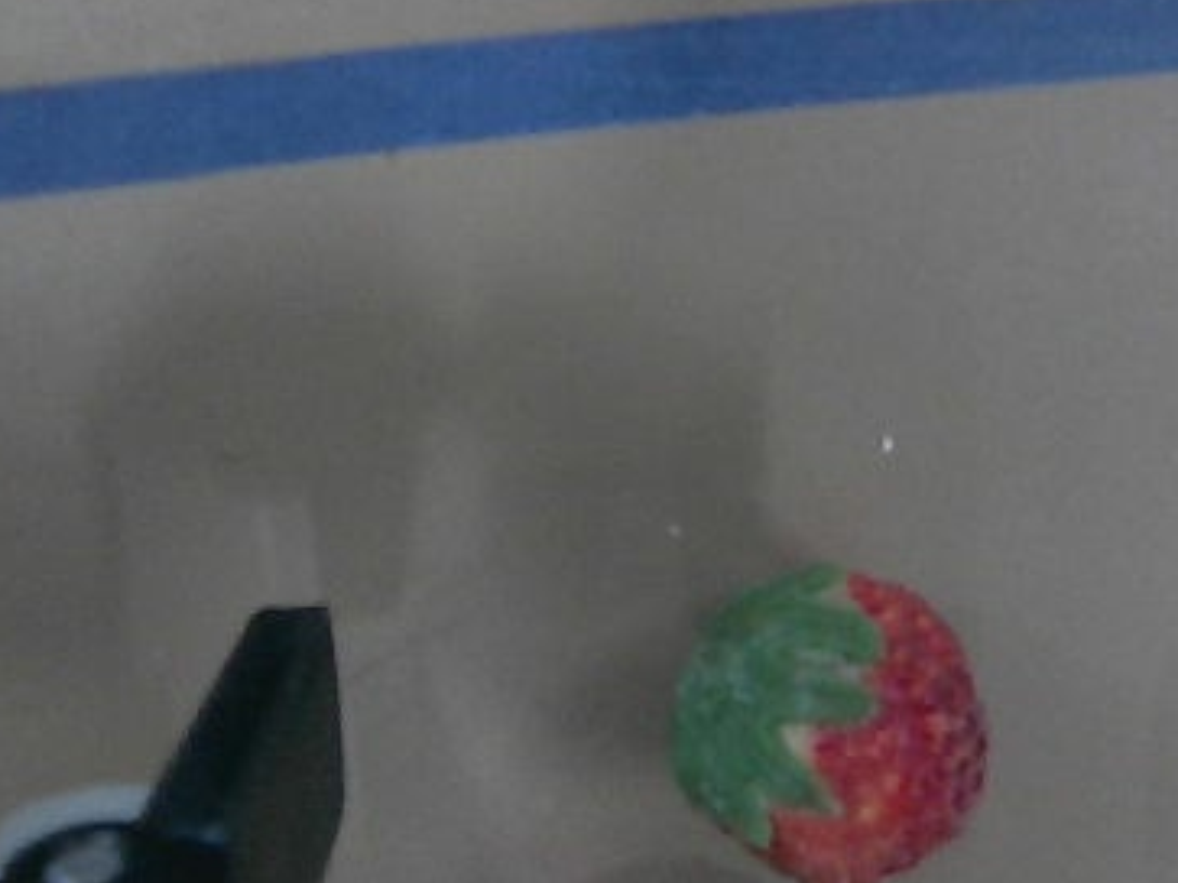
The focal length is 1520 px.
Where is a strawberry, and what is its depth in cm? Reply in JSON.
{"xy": [829, 719], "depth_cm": 14.8}
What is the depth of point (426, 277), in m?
0.15
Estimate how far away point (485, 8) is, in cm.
14.0
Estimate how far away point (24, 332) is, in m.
0.14
